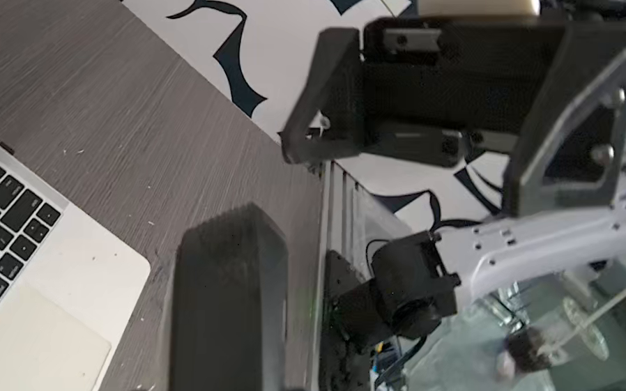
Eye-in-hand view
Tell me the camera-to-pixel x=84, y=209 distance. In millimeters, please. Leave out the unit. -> 403
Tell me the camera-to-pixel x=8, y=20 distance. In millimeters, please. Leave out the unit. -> 441
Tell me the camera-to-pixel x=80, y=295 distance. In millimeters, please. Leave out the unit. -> 355
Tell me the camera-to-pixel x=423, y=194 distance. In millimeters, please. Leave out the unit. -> 873
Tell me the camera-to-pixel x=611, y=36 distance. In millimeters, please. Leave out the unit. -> 186
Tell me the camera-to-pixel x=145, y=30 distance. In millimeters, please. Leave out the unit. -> 637
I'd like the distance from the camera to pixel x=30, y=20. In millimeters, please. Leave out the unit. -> 468
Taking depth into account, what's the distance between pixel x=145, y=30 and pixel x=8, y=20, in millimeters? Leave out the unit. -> 220
